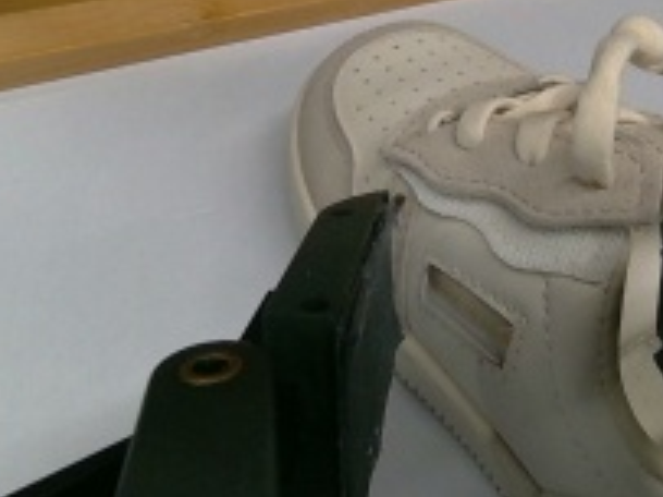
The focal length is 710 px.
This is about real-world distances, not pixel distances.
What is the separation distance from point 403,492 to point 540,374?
63mm

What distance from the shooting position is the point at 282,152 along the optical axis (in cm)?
20.3

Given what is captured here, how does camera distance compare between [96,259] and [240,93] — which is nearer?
[96,259]

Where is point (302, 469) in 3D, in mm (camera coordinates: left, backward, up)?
(3, -78, -23)

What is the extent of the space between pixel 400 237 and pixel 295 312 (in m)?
0.05

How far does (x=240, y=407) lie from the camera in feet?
0.22

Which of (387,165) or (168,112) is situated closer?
(387,165)

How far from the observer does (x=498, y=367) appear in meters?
0.10

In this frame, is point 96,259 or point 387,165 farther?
point 96,259

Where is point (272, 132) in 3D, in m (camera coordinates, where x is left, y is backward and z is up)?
(0.016, -0.207, 0.033)

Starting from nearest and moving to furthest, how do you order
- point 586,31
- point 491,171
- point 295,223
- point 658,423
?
point 658,423
point 491,171
point 295,223
point 586,31

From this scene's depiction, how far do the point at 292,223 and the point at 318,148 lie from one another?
0.03 meters

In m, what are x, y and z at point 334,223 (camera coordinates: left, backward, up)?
(-0.001, -0.095, 0.003)

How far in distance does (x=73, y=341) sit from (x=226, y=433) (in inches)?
4.57

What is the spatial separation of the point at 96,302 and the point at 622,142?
0.410 feet

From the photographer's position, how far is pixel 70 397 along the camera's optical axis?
0.16 meters

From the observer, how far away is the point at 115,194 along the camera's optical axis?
19.4 cm

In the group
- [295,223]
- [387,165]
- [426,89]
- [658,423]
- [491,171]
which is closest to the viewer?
[658,423]

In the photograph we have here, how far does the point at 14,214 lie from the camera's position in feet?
0.62

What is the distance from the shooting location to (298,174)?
17.3 cm

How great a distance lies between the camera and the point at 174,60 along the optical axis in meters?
0.22

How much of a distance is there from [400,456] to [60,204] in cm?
10.5

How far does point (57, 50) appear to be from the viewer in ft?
0.70
